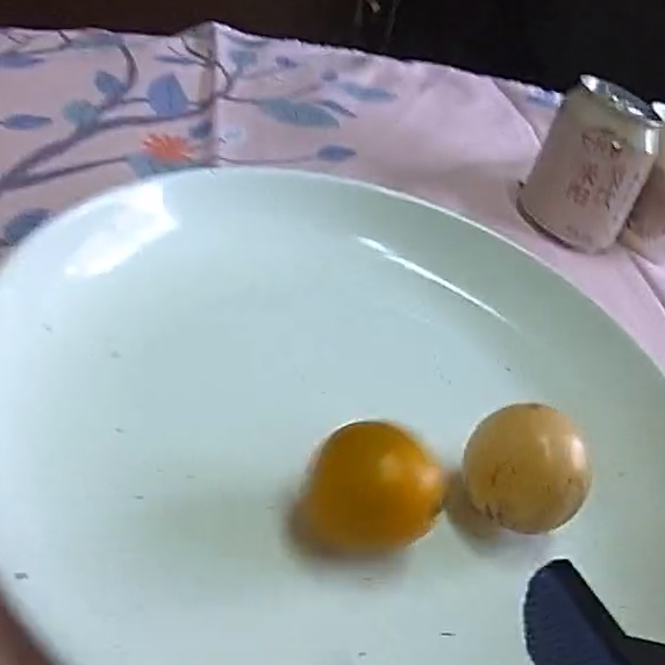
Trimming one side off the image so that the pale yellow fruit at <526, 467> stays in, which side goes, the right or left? left
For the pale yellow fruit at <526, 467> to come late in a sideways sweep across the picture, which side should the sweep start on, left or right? left
